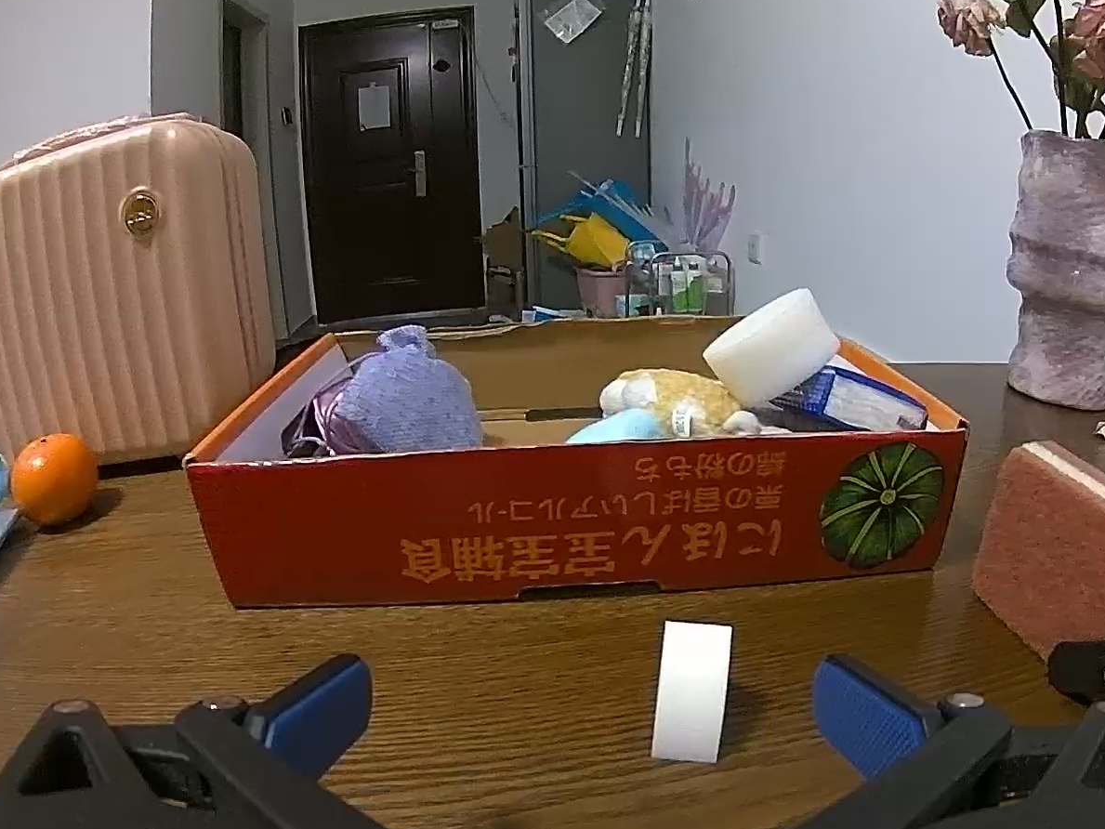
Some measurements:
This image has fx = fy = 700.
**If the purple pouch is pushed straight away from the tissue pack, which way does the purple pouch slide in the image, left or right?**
left

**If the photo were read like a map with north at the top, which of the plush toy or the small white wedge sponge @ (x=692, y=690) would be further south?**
the small white wedge sponge

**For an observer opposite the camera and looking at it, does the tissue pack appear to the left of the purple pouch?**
yes

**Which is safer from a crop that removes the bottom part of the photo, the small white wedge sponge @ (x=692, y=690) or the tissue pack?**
the tissue pack

